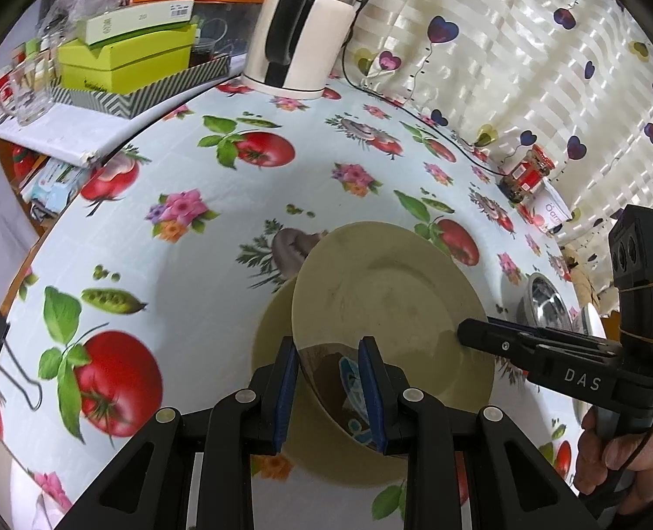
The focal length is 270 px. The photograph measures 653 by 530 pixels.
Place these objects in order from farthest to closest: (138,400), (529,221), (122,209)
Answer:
(529,221)
(122,209)
(138,400)

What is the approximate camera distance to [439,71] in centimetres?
40.2

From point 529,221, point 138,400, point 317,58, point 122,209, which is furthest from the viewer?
point 529,221

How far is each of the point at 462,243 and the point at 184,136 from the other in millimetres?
340

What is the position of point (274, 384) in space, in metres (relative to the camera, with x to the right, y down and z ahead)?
(-0.018, 0.040, 0.083)

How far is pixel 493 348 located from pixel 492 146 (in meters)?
0.59

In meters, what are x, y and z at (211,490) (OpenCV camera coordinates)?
(-0.026, 0.049, 0.039)

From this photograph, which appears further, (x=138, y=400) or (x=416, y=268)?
(x=416, y=268)

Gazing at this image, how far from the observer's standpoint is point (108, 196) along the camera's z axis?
170 mm

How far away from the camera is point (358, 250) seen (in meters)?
0.16

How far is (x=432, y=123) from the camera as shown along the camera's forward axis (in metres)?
0.52

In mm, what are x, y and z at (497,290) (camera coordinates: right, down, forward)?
(205, 29, 273)

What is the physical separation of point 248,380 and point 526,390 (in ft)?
0.93

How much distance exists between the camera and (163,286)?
0.15 meters

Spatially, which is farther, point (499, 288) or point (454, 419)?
point (499, 288)

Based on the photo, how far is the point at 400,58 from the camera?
43.5 centimetres

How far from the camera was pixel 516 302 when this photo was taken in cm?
27.9

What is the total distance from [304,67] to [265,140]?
0.531 feet

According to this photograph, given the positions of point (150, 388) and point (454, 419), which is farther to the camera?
point (150, 388)

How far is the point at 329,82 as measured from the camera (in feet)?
1.50

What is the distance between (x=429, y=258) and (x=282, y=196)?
0.13 meters

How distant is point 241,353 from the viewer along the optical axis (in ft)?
0.50

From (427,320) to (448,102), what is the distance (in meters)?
0.54
